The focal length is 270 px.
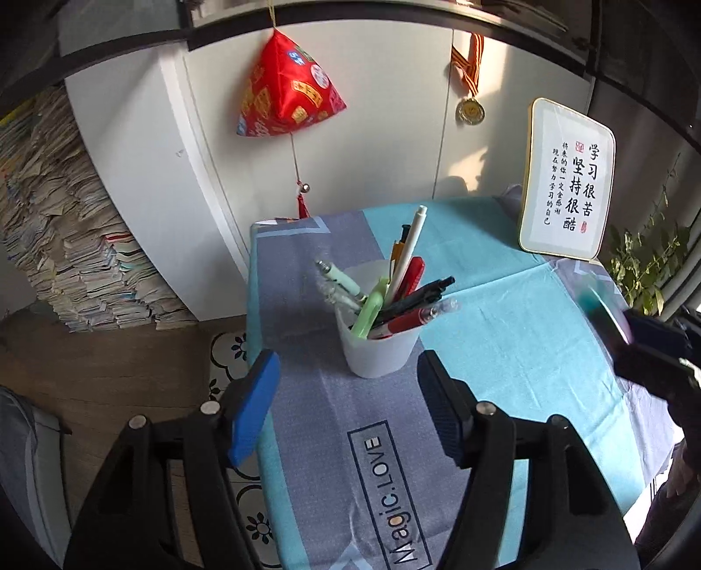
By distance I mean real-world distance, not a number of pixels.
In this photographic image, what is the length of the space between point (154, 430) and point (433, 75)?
636 mm

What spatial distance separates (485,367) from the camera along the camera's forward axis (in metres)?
0.25

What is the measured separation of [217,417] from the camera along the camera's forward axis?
2.76 inches

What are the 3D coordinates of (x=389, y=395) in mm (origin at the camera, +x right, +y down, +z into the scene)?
(36, 105, 243)

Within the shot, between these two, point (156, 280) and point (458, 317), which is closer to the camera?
point (458, 317)

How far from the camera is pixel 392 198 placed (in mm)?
657

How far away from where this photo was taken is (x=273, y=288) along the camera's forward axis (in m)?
0.32

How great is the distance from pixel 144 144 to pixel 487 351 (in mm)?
641

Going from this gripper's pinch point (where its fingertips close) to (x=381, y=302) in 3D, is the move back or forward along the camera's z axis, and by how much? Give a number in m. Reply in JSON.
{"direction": "forward", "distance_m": 0.060}

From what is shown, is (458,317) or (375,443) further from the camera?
(458,317)

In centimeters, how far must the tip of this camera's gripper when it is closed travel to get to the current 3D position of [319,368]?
14.3

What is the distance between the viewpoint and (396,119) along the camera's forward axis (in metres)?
0.49

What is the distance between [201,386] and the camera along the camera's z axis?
29.32 inches

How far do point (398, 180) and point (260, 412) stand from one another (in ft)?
2.06

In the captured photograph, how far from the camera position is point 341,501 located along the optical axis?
0.18 m

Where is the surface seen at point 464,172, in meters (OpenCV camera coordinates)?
(0.296, -0.300, 0.622)

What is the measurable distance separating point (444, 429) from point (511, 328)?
0.26 meters

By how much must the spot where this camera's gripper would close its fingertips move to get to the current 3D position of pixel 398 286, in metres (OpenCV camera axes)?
(0.036, -0.034, 0.072)

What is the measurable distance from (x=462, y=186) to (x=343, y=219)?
17.46 inches

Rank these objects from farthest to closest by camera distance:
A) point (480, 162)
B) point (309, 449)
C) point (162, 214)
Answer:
point (480, 162)
point (162, 214)
point (309, 449)

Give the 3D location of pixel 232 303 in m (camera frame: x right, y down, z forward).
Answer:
(-0.369, 0.053, 0.774)

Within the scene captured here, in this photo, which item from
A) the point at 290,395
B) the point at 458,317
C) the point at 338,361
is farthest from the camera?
the point at 458,317

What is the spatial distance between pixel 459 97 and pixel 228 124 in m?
0.49

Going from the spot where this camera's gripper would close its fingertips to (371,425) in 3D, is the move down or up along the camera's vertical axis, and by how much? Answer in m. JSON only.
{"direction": "down", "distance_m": 0.094}

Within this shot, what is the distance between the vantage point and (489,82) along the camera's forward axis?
416 millimetres

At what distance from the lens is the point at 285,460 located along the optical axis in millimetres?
203

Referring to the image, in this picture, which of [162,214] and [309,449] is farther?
[162,214]
